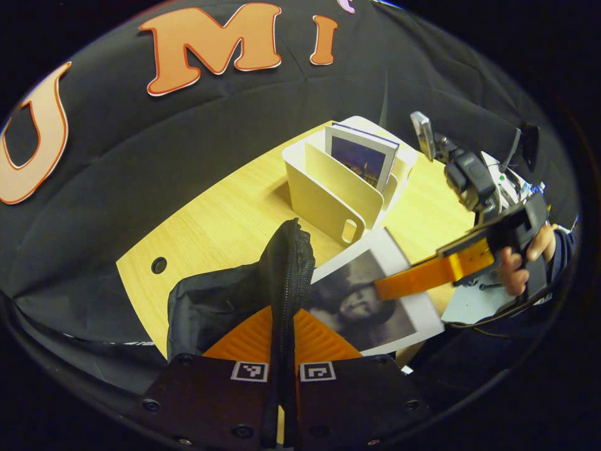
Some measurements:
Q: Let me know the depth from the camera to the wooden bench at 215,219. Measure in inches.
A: 21.2 inches.
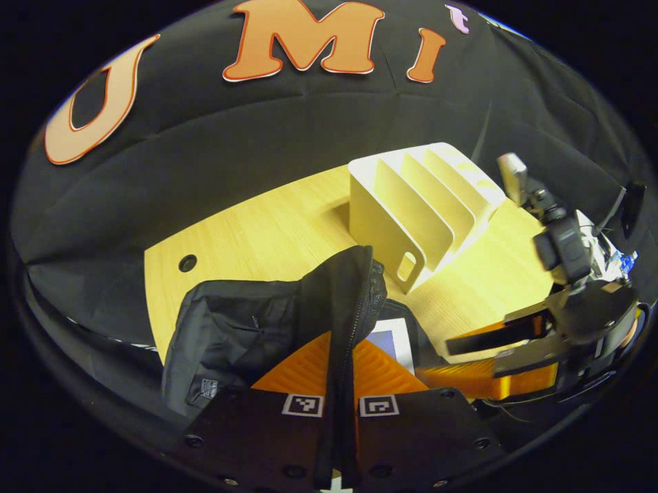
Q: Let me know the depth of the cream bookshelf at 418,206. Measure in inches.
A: 14.5 inches.
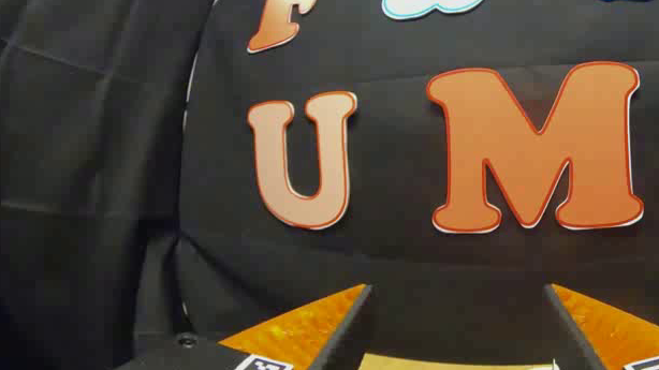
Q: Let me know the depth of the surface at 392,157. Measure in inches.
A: 25.0 inches.
